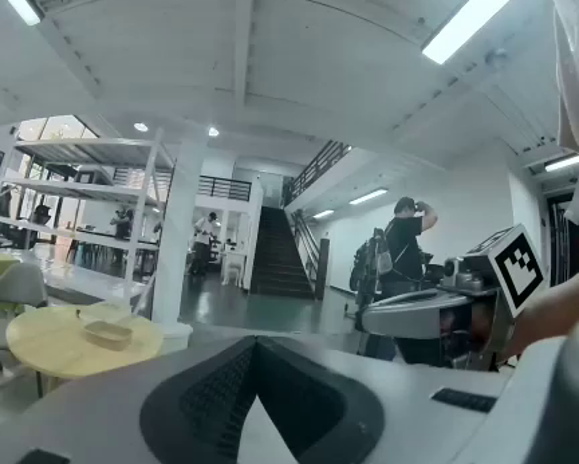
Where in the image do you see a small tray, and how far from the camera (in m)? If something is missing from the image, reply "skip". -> 110,333, 0.5m
